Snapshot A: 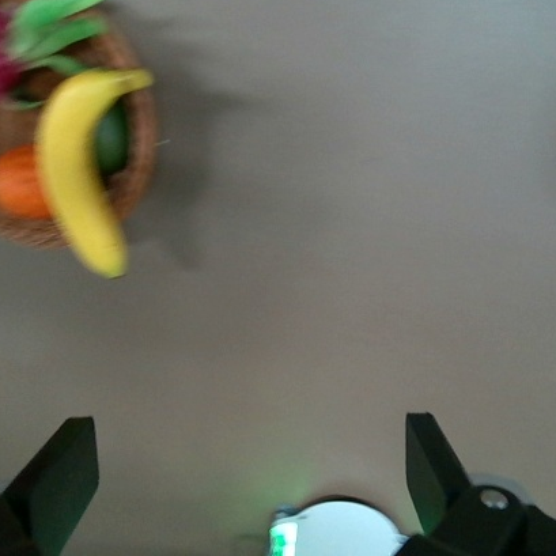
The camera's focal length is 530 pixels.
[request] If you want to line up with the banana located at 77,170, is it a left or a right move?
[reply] Left!
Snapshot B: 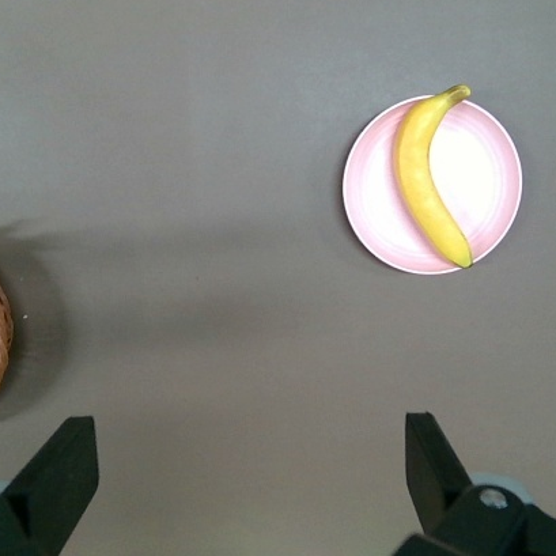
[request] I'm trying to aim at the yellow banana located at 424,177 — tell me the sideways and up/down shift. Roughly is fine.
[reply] Translate 161 mm to the right and 71 mm up.
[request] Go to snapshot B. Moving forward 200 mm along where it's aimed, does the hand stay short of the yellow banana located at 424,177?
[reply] yes
